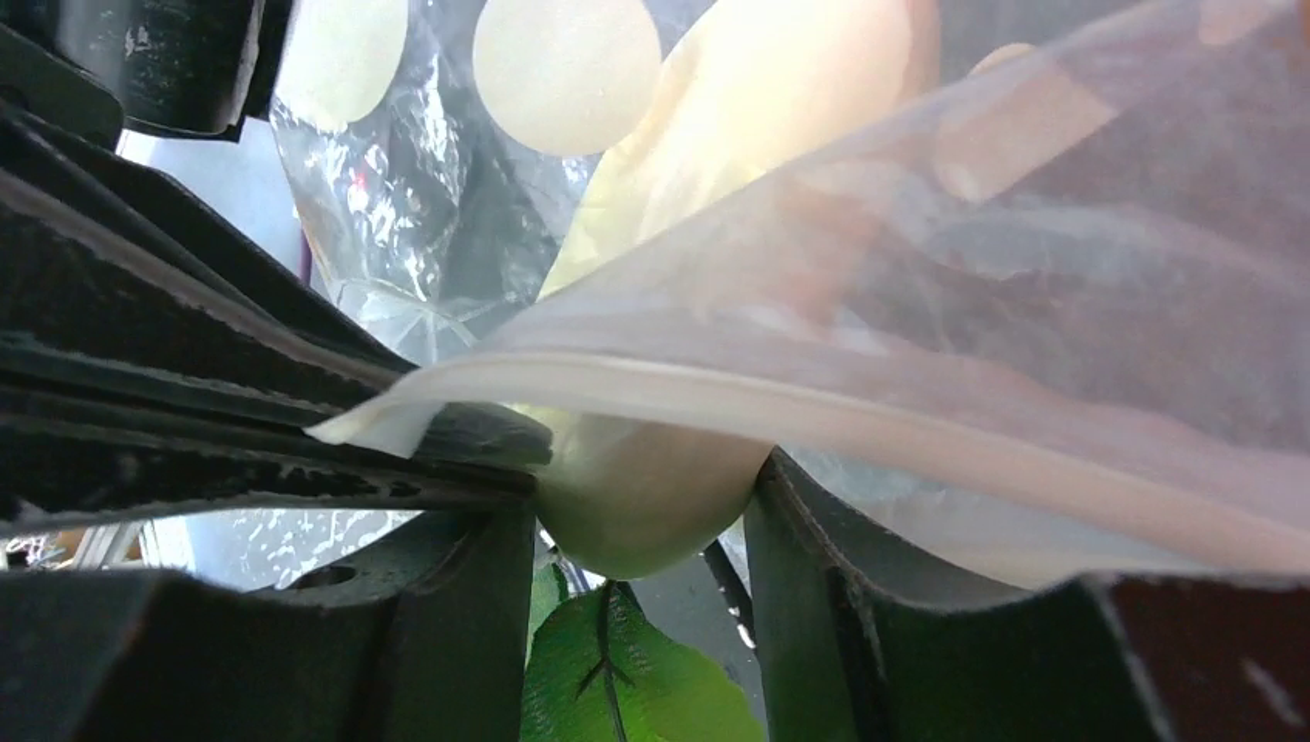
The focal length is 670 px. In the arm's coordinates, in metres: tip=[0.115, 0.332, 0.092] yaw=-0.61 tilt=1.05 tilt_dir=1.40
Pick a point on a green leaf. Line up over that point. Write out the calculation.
Green leaf: pixel (680, 696)
Where the gripper would land: (809, 427)
Gap right in the image ~ 0.009 m, after correcting for the viewing angle (in raw pixels, the point is left of the landing spot)
Gap up in the image ~ -0.052 m
Image right, in the arm's axes = (cos(yaw), sin(yaw)) = (cos(-0.61), sin(-0.61)) = (0.820, -0.573)
Image up, in the arm's axes = (-sin(yaw), cos(yaw)) = (0.573, 0.820)
Move = gap right * image right + gap up * image up = 0.009 * (0.820, -0.573) + (-0.052) * (0.573, 0.820) = (-0.022, -0.048) m
Target = tip + move = (0.115, 0.332) + (-0.022, -0.048) = (0.093, 0.284) m
Length of the move = sqrt((-0.022)**2 + (-0.048)**2) = 0.053 m
Lined up to begin with (within 0.02 m)? 0.053 >= 0.02, so no
